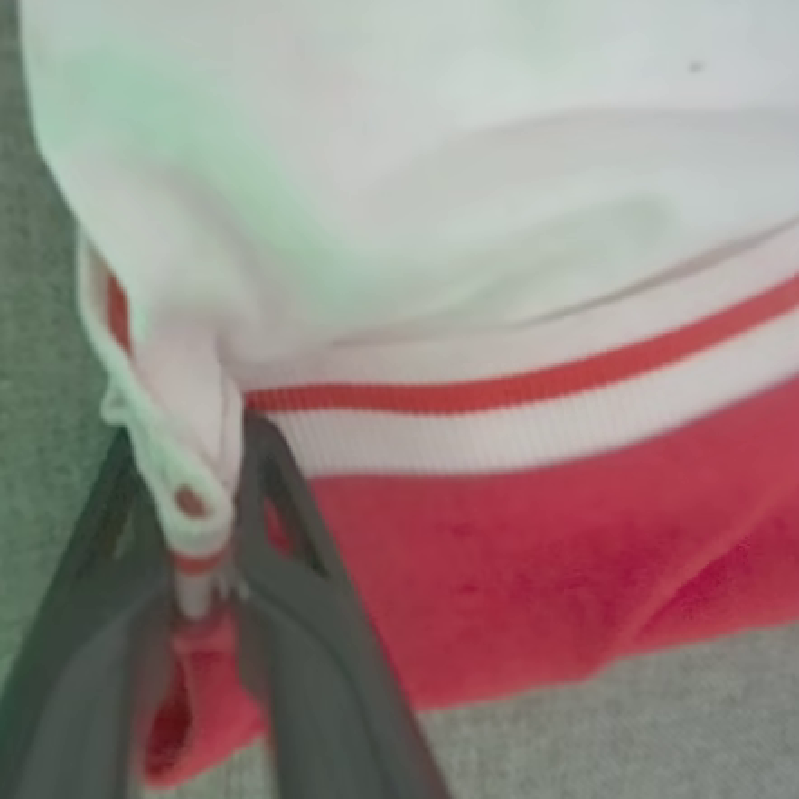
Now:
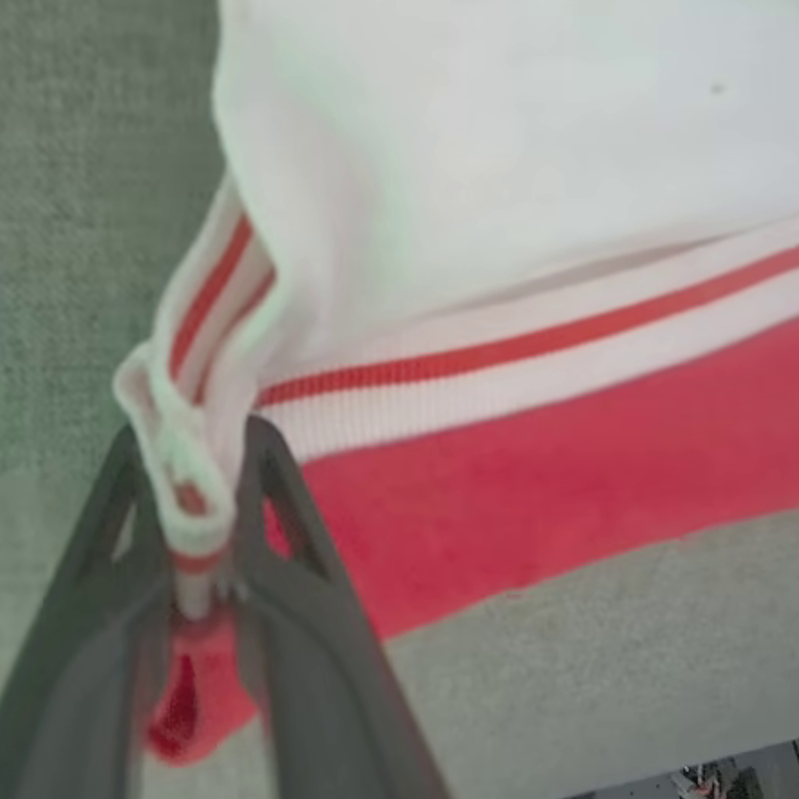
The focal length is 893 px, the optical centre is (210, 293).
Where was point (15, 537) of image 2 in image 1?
out of view
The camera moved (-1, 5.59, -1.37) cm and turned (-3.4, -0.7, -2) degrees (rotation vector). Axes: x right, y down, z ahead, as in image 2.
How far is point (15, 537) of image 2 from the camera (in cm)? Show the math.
Match in image 1: out of view, so can't triangulate
Depth: about 12.2 cm
